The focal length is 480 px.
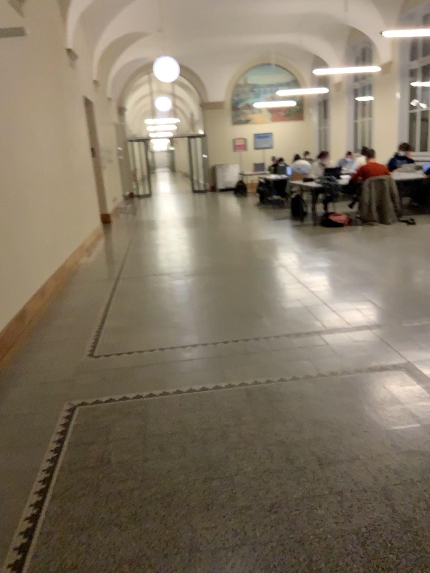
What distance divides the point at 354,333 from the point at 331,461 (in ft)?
5.42

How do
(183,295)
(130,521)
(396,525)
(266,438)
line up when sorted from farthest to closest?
(183,295)
(266,438)
(130,521)
(396,525)

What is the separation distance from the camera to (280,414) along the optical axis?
265 centimetres

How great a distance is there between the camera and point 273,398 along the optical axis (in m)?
2.83

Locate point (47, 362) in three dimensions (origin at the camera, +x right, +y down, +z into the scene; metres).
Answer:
(-1.24, 0.61, 3.56)

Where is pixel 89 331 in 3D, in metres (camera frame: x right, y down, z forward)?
(-1.07, 0.44, 4.13)

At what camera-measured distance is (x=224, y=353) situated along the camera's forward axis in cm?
350

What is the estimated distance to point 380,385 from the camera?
9.48 ft

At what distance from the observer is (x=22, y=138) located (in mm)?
4273

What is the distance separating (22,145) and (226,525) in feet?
12.1

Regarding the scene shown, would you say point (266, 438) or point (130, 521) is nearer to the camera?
point (130, 521)

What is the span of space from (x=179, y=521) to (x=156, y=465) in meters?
0.39

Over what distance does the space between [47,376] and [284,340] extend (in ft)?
5.72

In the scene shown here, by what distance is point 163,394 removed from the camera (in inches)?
117

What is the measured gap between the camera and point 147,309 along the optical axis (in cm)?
460

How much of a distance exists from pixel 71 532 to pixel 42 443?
2.34 feet

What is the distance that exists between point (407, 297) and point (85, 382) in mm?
3001

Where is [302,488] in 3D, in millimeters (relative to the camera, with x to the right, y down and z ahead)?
(376, 885, 2043)

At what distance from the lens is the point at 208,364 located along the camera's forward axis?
3336 millimetres

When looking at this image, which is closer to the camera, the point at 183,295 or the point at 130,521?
the point at 130,521

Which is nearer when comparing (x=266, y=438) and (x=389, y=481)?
(x=389, y=481)

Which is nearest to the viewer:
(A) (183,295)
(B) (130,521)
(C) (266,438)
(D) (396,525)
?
(D) (396,525)

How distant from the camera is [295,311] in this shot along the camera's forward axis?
170 inches
